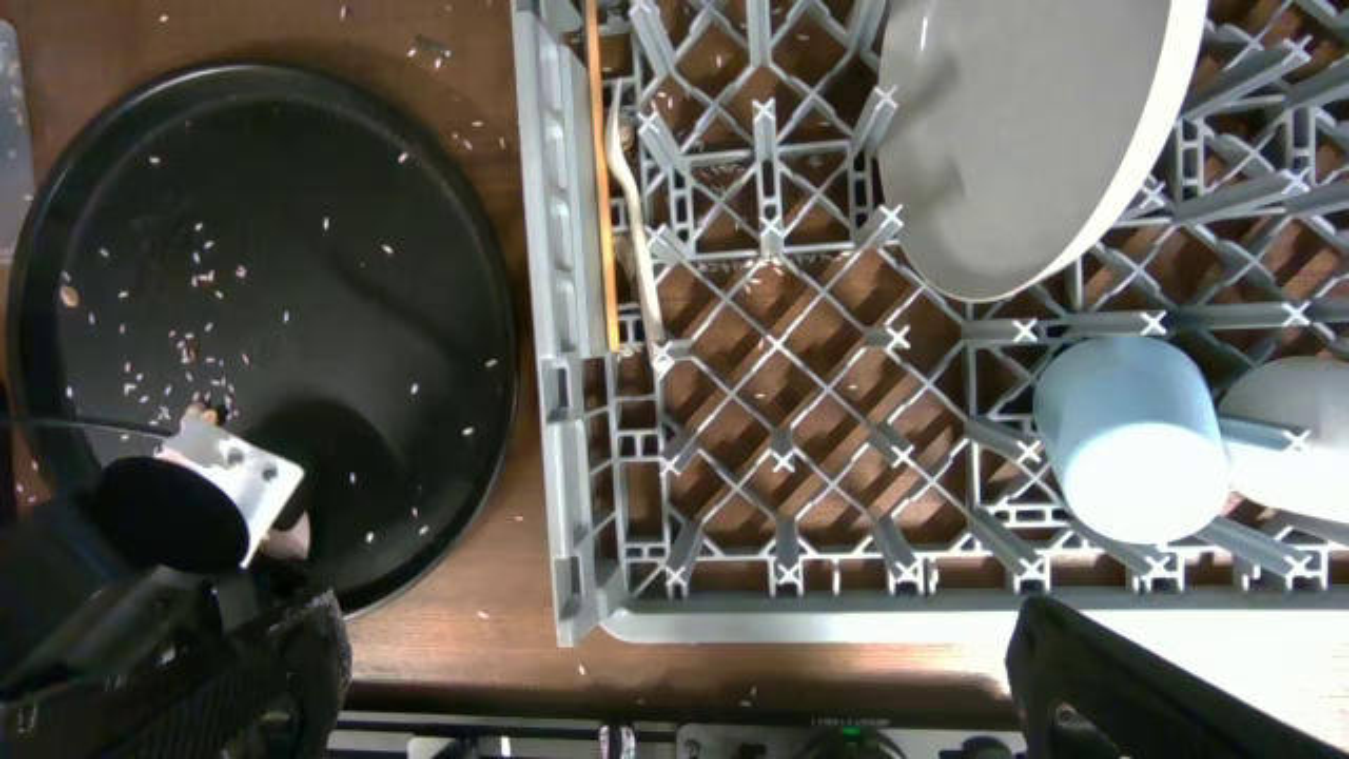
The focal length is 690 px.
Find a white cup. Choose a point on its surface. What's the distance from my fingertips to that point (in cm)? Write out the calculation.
Where the fingertips would meet: pixel (667, 629), depth ≈ 9.5 cm
White cup: pixel (1126, 420), depth ≈ 28.2 cm
Forward = object depth − fingertip depth = 28.2 − 9.5 = 18.7 cm
Right of the fingertips ≈ 19.1 cm
Down from the fingertips ≈ -1.7 cm
Distance = √(forward² + right² + down²) = √(18.7² + 19.1² + (-1.7)²) = 26.8 cm
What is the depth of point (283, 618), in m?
0.08
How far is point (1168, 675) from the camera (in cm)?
6.9
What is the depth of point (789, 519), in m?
0.40
